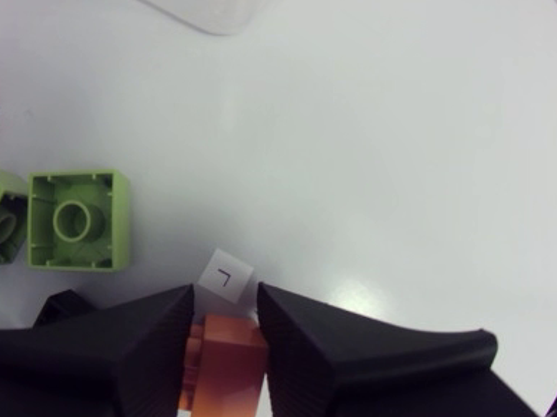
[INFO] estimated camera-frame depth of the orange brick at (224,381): 8.4 cm
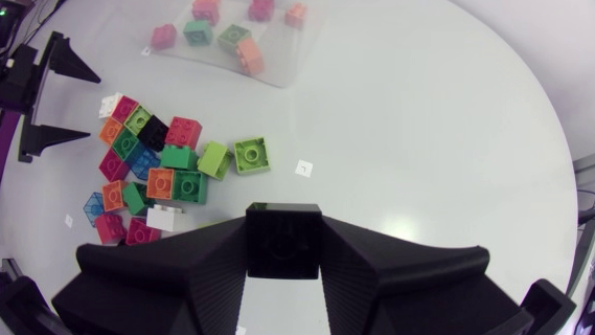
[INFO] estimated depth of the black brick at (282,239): 9.8 cm
